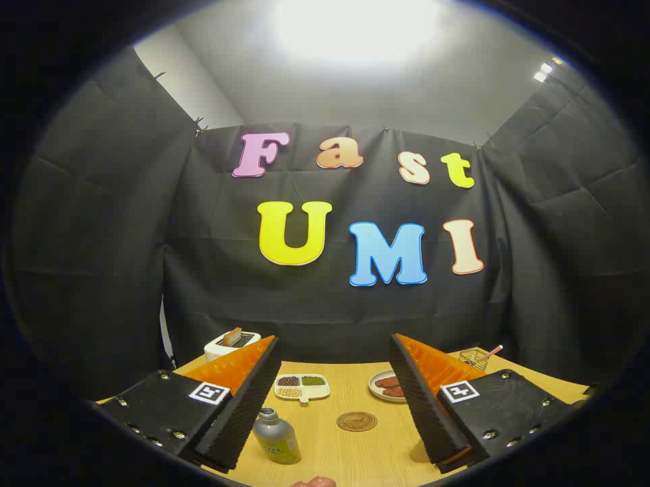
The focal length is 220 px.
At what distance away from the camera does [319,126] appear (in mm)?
1093

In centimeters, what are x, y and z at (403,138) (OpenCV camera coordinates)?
(45.2, -71.3, 108.8)

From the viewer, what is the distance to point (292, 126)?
1081mm

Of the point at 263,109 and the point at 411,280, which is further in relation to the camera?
the point at 263,109

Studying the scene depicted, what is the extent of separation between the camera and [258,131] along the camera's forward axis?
1052 millimetres

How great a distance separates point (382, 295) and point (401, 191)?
56.0cm

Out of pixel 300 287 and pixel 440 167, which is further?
pixel 440 167

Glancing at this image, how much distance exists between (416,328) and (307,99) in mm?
2313

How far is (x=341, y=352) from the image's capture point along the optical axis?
0.764 metres

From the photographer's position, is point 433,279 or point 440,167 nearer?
point 433,279

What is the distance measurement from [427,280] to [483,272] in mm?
327

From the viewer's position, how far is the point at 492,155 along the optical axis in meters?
0.943

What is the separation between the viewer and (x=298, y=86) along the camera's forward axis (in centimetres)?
156.3

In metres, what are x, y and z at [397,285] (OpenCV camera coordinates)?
(0.292, 0.198, 0.840)

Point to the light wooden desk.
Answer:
[370,452]

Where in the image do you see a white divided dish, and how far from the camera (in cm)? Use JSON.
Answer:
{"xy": [302, 387], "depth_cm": 48.7}

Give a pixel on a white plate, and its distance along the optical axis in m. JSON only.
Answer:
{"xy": [387, 386], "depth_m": 0.467}

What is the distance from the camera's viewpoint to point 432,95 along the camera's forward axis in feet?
4.550

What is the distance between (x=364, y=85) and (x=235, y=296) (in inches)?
85.11

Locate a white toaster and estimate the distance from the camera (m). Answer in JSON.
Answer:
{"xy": [232, 343], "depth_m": 0.521}

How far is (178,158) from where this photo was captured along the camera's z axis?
88.7 cm

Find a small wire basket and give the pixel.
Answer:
(477, 357)

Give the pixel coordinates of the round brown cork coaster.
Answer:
(357, 421)
